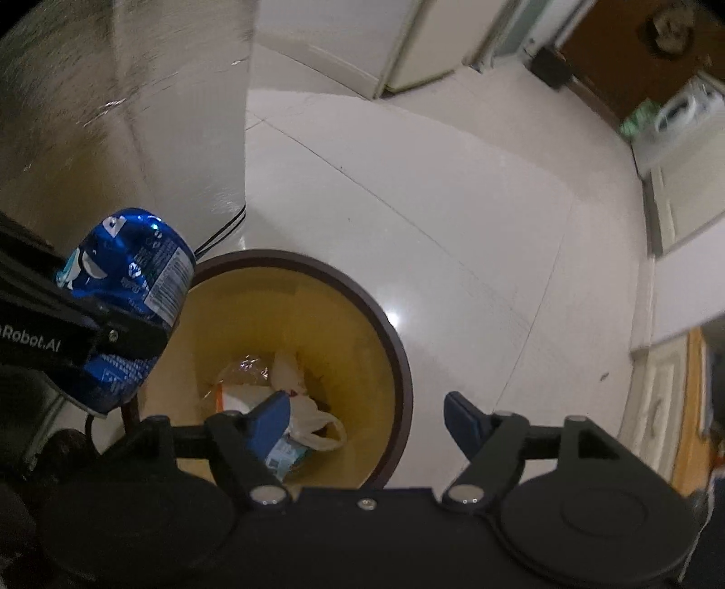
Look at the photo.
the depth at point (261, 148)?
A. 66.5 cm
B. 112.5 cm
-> A
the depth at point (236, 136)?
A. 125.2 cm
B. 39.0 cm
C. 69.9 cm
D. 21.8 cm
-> B
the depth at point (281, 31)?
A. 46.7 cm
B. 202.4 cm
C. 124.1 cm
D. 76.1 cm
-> D
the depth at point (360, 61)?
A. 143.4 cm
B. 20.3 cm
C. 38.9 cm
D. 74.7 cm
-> D
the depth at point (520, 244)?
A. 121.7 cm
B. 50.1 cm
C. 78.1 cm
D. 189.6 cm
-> C
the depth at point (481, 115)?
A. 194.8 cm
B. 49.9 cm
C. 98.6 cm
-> C
